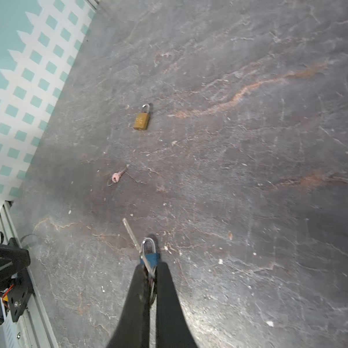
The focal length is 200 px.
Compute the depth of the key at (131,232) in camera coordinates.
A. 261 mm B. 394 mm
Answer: A. 261 mm
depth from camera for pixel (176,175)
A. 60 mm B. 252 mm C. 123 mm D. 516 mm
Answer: B. 252 mm
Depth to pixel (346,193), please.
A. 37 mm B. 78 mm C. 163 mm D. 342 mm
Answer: C. 163 mm
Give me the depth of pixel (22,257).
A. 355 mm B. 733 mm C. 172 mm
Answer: C. 172 mm
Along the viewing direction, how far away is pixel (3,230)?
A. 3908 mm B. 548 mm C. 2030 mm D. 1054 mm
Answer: B. 548 mm
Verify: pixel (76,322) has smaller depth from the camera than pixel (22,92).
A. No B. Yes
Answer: B. Yes
